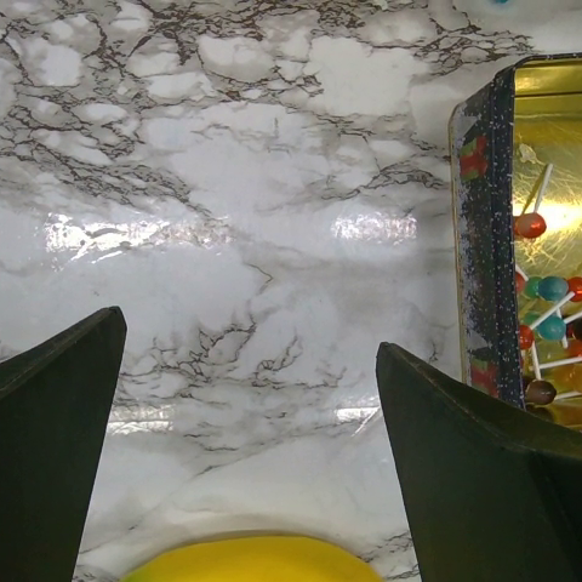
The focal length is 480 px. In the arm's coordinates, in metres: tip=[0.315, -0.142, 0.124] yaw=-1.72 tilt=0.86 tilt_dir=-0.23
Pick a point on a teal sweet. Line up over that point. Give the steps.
Teal sweet: at (552, 287)
Going straight down, the gripper lands at: (237, 328)
Error right in the picture: about 0.166 m
Error up in the picture: about 0.021 m
Picture right, in the arm's axes = (cos(yaw), sin(yaw)) = (cos(-1.72), sin(-1.72)) = (-0.149, -0.989)
Picture up, in the arm's axes = (-sin(yaw), cos(yaw)) = (0.989, -0.149)
Move = error right * picture right + error up * picture up = 0.166 * (-0.149, -0.989) + 0.021 * (0.989, -0.149) = (-0.004, -0.167) m
New position = tip + move = (0.315, -0.142) + (-0.004, -0.167) = (0.311, -0.309) m
Length of the move = sqrt((-0.004)^2 + (-0.167)^2) = 0.167 m
Lined up already (within 0.02 m)? 0.167 >= 0.02, so no
